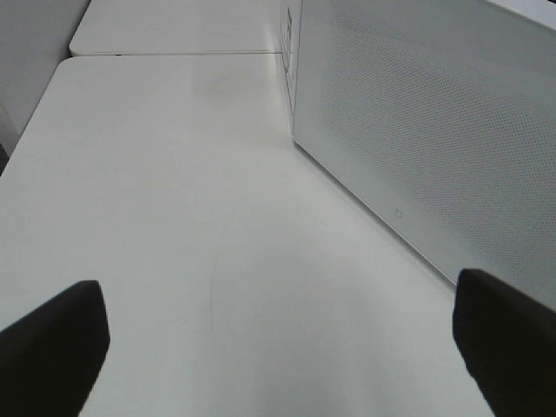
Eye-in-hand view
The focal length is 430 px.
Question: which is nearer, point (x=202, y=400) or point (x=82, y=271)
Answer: point (x=202, y=400)

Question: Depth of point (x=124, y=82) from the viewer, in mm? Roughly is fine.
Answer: 644

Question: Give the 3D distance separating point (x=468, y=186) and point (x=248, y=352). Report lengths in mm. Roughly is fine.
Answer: 232

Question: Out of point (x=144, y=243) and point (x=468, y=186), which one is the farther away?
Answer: point (x=144, y=243)

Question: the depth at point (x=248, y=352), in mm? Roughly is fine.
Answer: 375

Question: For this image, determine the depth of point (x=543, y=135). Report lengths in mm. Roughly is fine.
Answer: 281

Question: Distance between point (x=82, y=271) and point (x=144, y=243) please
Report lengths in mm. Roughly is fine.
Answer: 64

